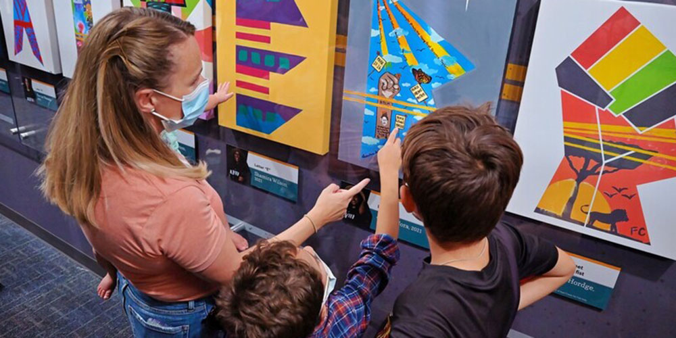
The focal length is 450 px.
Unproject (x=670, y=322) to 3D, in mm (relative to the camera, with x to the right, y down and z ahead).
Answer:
(803, 370, 1084)

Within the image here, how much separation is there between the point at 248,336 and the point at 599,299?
0.90 metres

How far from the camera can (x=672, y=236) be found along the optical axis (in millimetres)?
982

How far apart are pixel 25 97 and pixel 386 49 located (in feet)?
7.34

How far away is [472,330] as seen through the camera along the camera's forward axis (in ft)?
2.54

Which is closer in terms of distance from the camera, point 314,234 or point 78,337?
point 314,234

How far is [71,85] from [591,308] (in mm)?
1378

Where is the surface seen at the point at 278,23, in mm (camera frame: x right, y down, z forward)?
(-175, -431, 1329)

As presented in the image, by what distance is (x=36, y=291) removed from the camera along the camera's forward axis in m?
2.54

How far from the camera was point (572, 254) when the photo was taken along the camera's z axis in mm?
1145

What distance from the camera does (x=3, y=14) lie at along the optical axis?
225 centimetres

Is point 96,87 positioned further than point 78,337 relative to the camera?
No

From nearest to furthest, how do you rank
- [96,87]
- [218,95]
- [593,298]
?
[96,87], [593,298], [218,95]

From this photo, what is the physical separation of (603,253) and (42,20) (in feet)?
7.75

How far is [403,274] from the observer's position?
1.47 m

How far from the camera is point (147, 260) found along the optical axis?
38.9 inches

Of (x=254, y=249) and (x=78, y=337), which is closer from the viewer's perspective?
(x=254, y=249)

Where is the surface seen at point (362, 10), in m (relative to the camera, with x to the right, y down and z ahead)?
(0.07, -0.42, 1.20)

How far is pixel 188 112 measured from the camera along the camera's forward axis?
3.58ft

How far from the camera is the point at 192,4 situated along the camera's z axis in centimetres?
150

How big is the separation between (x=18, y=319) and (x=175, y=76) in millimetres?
2081

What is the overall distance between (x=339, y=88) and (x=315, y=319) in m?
0.71

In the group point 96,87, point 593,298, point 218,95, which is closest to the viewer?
point 96,87
